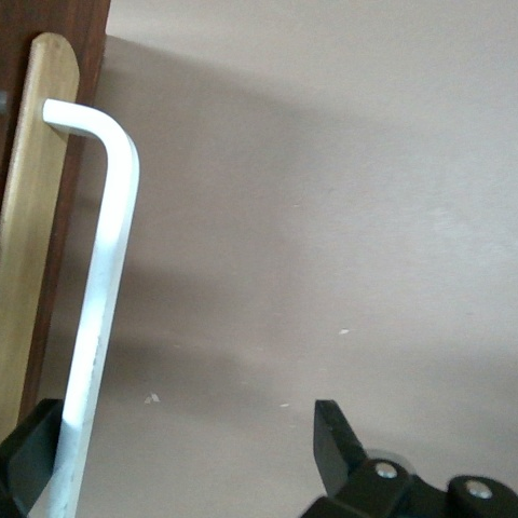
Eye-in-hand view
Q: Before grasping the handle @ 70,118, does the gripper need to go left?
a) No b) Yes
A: b)
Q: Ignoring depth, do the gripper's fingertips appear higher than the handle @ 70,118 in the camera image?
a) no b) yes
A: a)
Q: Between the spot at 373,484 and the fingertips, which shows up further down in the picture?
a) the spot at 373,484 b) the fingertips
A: a)
